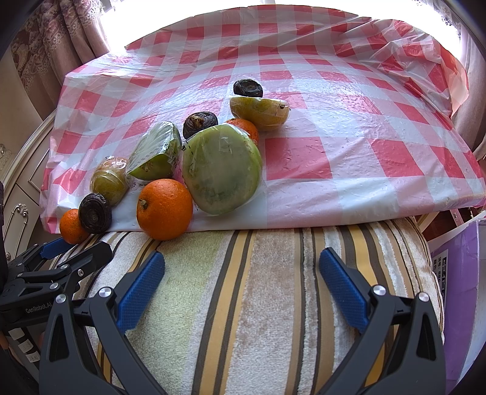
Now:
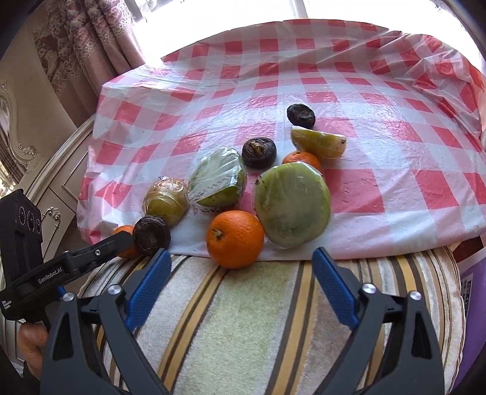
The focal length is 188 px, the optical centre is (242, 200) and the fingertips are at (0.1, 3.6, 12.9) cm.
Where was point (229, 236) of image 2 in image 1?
[153, 204]
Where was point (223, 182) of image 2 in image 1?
[154, 152]
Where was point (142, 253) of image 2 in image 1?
[88, 232]
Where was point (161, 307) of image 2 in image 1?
[99, 283]
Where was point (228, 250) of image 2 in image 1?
[153, 219]
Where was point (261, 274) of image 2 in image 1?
[191, 244]
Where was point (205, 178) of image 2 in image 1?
[141, 151]
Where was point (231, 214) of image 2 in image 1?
[156, 182]
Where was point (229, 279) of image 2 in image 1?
[160, 251]
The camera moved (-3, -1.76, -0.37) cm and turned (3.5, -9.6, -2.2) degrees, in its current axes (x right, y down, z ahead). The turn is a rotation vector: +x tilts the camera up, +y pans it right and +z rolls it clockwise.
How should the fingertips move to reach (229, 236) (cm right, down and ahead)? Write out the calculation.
Same point in image 1: (153, 204)
Lens distortion: too large to triangulate
Depth ≈ 12.6 cm
Right of the camera = (x − centre x) × depth / focal length = (229 − 242) × 12.6 / 188 = -0.9 cm
Down from the camera = (y − centre y) × depth / focal length = (236 − 200) × 12.6 / 188 = 2.4 cm
From the fingertips = (right, down, depth) − fingertips = (-0.9, 2.4, 12.6) − (0.1, 3.6, 12.9) = (-1.0, -1.2, -0.3) cm
Between the fingers? maybe
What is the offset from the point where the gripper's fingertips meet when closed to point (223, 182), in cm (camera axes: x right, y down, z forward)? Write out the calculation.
Same point in image 1: (154, 152)
Lens distortion: too large to triangulate
Depth ≈ 15.4 cm
Right of the camera = (x − centre x) × depth / focal length = (223 − 242) × 15.4 / 188 = -1.6 cm
Down from the camera = (y − centre y) × depth / focal length = (182 − 200) × 15.4 / 188 = -1.5 cm
From the fingertips = (right, down, depth) − fingertips = (-1.6, -1.5, 15.4) − (0.1, 3.6, 12.9) = (-1.7, -5.1, 2.5) cm
Between the fingers? no
